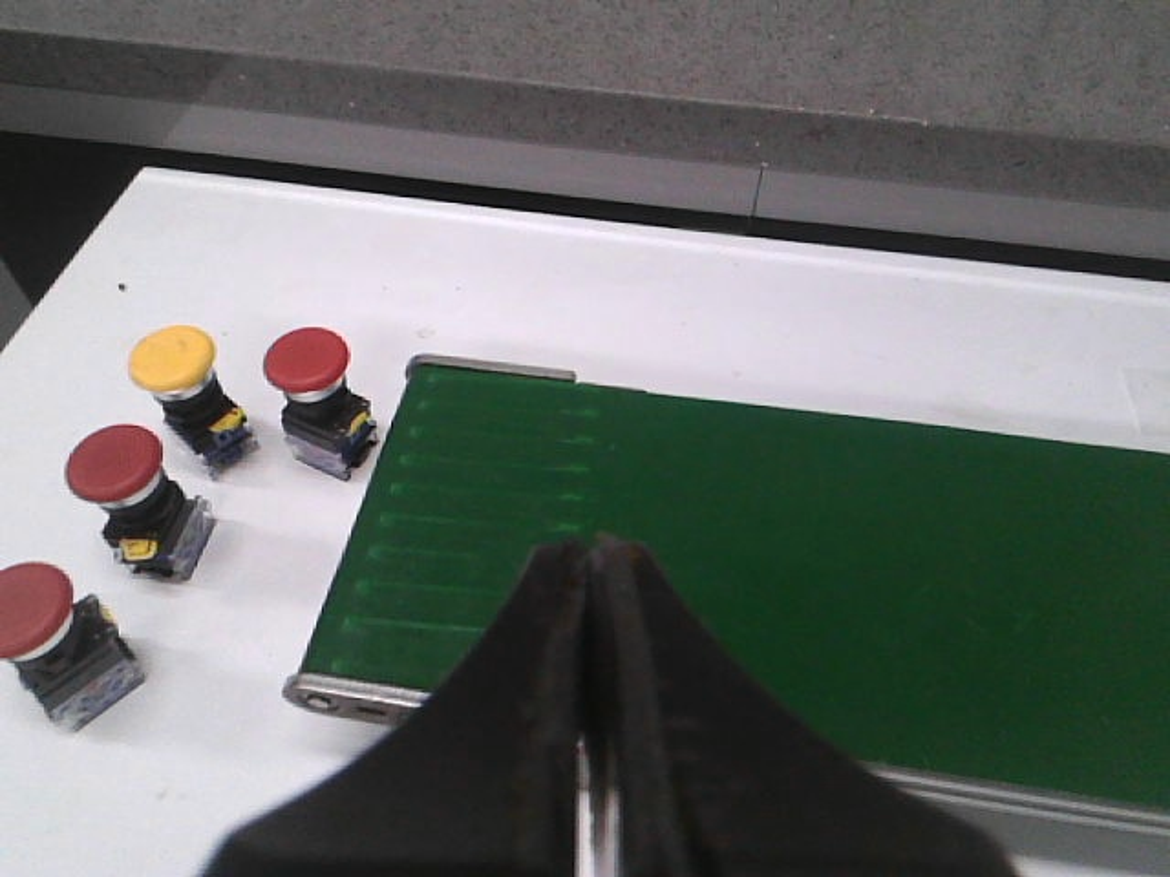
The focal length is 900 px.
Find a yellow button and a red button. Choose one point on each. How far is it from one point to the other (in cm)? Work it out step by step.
Yellow button: at (172, 360), depth ≈ 40.8 cm
Red button: at (33, 589), depth ≈ 33.8 cm
Gap across the image ≈ 9.0 cm
Depth gap = 40.8 − 33.8 = 7.0 cm
Distance = √(gap across the image² + depth gap²) = √(9.0² + 7.0²) = 11.4 cm
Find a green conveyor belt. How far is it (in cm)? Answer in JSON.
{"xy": [947, 594], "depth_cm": 34.6}
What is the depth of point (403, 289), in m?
0.543
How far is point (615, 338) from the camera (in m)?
0.518
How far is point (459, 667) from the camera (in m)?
0.083
